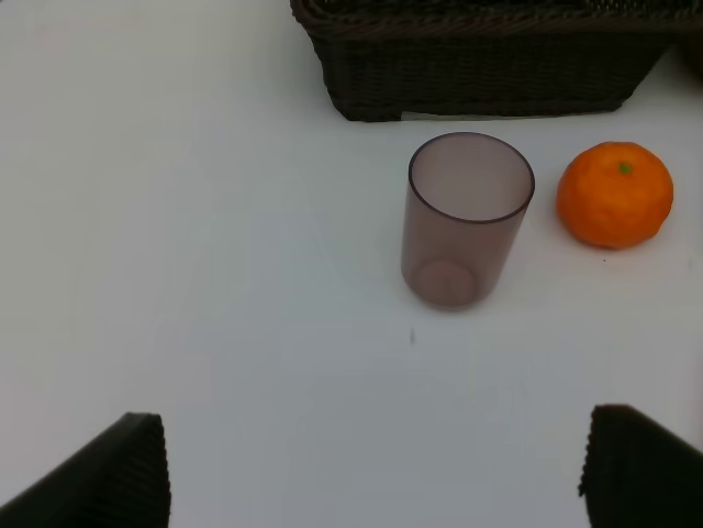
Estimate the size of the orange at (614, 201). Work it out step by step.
Actual size ≈ 7.3 cm
Edges: (612, 249), (618, 142)
Apparent size = sqrt((618 - 612)^2 + (249 - 142)^2) = 107 px
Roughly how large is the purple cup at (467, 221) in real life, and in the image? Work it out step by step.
Actual size ≈ 11.1 cm
Edges: (460, 310), (475, 133)
Apparent size = sqrt((475 - 460)^2 + (310 - 133)^2) = 178 px
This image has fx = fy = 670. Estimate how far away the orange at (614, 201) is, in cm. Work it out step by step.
Distance = focal length * actual size / apparent size = 670 * 7.3 / 107 = 45.7 cm
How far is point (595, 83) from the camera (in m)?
0.50
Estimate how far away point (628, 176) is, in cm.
43.6
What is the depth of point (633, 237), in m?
0.44
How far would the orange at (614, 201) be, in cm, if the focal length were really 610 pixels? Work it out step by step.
Distance = focal length * actual size / apparent size = 610 * 7.3 / 107 = 41.6 cm
